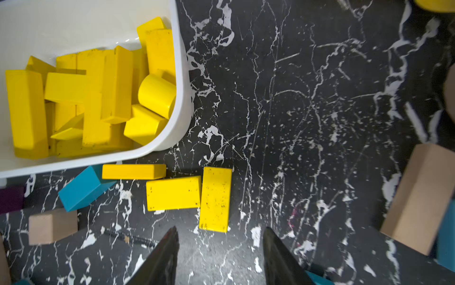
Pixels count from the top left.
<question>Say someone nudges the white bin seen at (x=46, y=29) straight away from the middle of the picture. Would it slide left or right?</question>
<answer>left</answer>
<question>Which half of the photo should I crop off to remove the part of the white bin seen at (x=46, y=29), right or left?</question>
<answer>left</answer>
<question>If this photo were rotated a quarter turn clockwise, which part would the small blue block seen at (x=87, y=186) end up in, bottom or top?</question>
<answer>top</answer>
